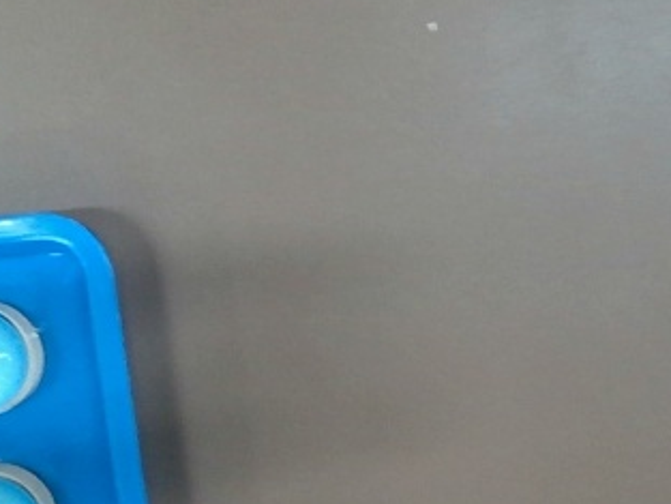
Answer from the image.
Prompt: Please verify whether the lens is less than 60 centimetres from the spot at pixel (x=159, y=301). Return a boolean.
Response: true

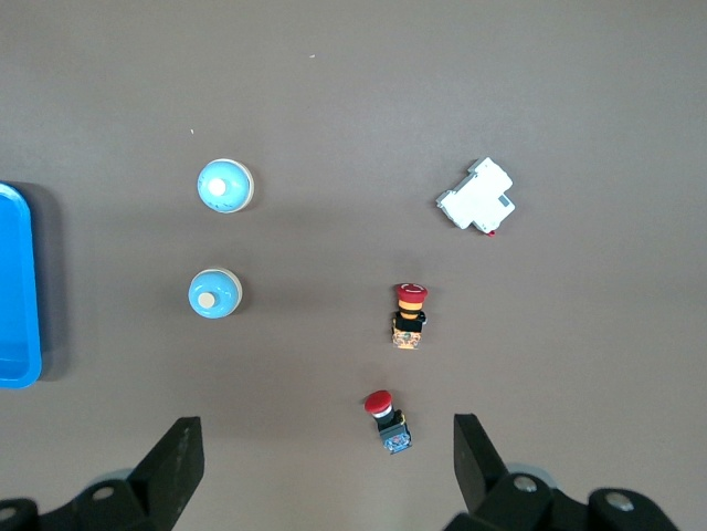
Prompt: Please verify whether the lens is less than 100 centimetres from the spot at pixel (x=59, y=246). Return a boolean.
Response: true

